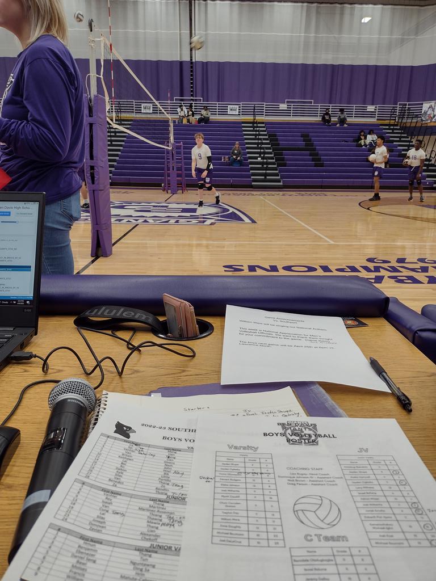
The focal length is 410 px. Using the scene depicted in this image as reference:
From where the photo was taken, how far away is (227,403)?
596 mm

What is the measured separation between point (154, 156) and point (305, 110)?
28.6ft

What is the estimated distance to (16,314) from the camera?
0.82m

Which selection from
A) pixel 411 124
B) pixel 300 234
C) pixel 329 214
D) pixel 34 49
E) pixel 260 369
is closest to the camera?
pixel 260 369

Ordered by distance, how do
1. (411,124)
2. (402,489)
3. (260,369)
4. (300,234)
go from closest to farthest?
(402,489) < (260,369) < (300,234) < (411,124)

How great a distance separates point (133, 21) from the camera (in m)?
16.6

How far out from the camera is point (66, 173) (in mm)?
1453

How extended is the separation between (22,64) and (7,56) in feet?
62.1

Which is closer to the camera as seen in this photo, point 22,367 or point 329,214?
point 22,367

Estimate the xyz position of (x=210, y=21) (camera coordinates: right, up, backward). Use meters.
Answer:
(-0.32, 11.21, -17.00)

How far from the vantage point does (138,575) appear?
34cm

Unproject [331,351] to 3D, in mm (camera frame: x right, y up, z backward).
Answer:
(215, -116, -775)

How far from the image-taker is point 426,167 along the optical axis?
13.7 meters

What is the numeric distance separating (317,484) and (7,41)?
20.5 m

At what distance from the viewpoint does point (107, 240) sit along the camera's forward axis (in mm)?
3916

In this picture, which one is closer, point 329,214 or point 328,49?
point 329,214

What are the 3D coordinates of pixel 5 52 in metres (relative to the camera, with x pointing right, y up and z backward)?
(-8.41, 9.42, -16.16)

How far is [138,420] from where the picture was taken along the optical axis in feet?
1.75

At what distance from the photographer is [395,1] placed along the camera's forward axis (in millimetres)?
16797

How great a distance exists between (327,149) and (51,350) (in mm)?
14518

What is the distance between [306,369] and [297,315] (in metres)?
0.27

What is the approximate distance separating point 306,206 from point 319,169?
5192mm
